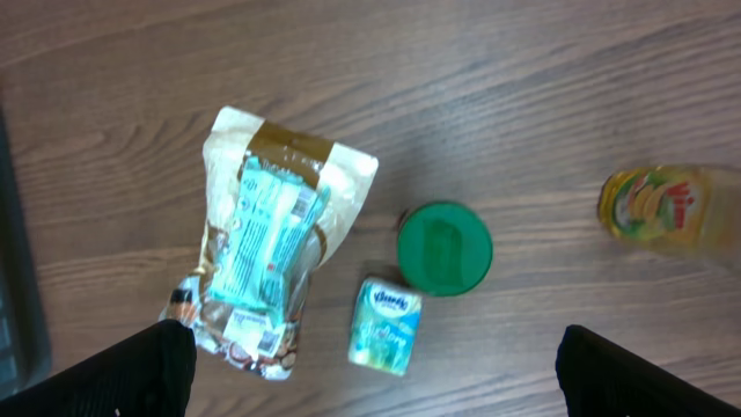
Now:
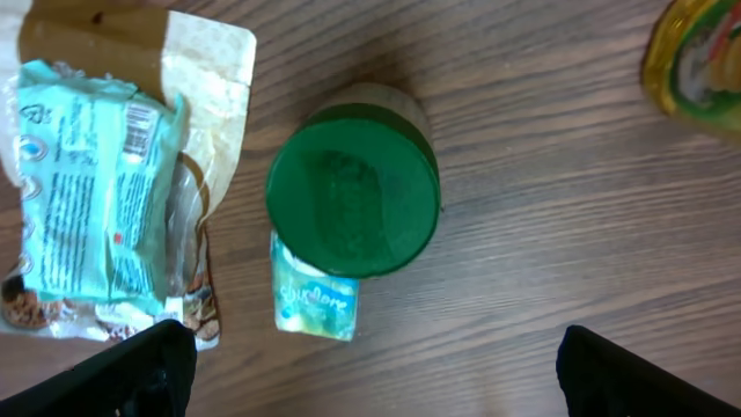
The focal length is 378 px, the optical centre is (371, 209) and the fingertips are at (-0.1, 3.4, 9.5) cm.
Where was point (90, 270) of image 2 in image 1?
[251, 284]
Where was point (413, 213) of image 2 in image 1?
[476, 259]
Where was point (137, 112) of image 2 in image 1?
[305, 192]
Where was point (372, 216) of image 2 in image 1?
[455, 258]
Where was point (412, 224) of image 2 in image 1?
[476, 265]
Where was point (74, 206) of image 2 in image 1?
[254, 241]
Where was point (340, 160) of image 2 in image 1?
[443, 225]
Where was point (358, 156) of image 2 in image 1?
[453, 224]
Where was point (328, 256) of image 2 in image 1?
[426, 280]
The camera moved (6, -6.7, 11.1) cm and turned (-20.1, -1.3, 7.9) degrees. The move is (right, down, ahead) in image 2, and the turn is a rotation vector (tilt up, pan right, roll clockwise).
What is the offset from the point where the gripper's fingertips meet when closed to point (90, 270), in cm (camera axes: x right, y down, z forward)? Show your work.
Match in image 1: (251, 284)
Lens distortion: small
With the camera's turn undone = (251, 284) rotated by (20.1, 1.3, -7.9) degrees = (264, 165)
Parallax in x = 264 - 90 = 174 px
Pixels from centre = 264 - 371 = -107 px
Depth = (focal length × move right - pixels from centre × move ahead) / parallax = (378 × 6 - (-107) × 11.1) / 174 = (2268 - (-1187.7)) / 174 = 3455.7 / 174 = 19.9 cm
Right of the camera ≈ -15.0 cm
Down from the camera ≈ 3.3 cm
Offset = (right, down, depth) - fingertips = (-15.0, 3.3, 19.9) - (-0.1, 3.4, 9.5) = (-14.9, -0.1, 10.4) cm
Between the fingers? no
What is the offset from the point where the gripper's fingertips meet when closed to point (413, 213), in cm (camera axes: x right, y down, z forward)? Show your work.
Match in image 1: (476, 259)
Lens distortion: small
With the camera's turn undone = (476, 259) rotated by (20.1, 1.3, -7.9) degrees = (485, 109)
Parallax in y = 109 - 213 = -104 px
Pixels from centre = 109 - 209 = -100 px
Depth = (focal length × move down - pixels from centre × move ahead) / parallax = (378 × (-6.7) - (-100) × 11.1) / (-104) = (-2532.6 - (-1110)) / (-104) = -1422.6 / (-104) = 13.7 cm
Right of the camera = (x - centre x) × depth / focal length = (413 - 371) × 13.7 / 378 = 1.5 cm
Down from the camera = (y - centre y) × depth / focal length = (213 - 209) × 13.7 / 378 = 0.1 cm
Offset = (right, down, depth) - fingertips = (1.5, 0.1, 13.7) - (-0.1, 3.4, 9.5) = (1.6, -3.3, 4.2) cm
Between the fingers? no
